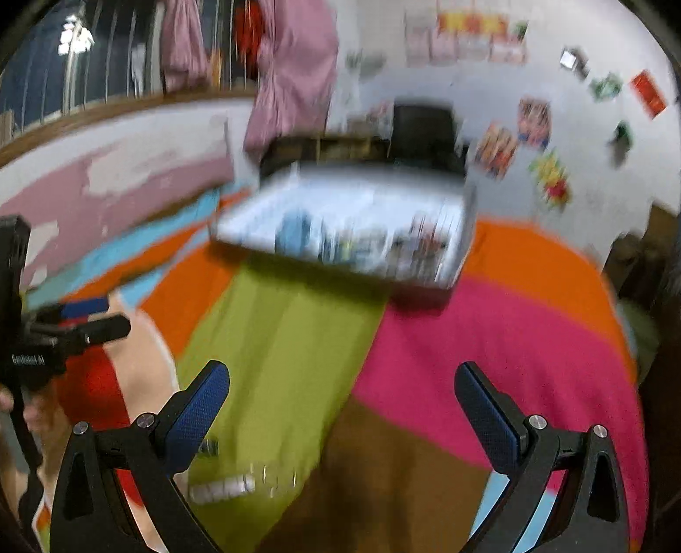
Q1. Checking: how far is the spot at pixel [543, 149] from my camera right now (m)?
A1. 1.339 metres.

Q2. Next: the spot at pixel [279, 129] or the pale bar at [224, 488], which is closer to the camera?
A2. The pale bar at [224, 488].

Q3. Could you tell me how far apart the pale bar at [224, 488] and the spot at pixel [543, 149] really are (m)?
A3. 2.235 metres.

Q4. Let me know the depth of the spot at pixel [129, 163]. In m, please.
A4. 0.733 metres.

Q5. Let me check the distance from the spot at pixel [129, 163] to the spot at pixel [279, 129]. In m, please.
A5. 0.738 metres.

Q6. How much distance separates the camera from the spot at pixel [131, 219] (m)?
A6. 0.804 metres.

Q7. The spot at pixel [442, 475] — depth (m)?
A7. 0.153 metres.

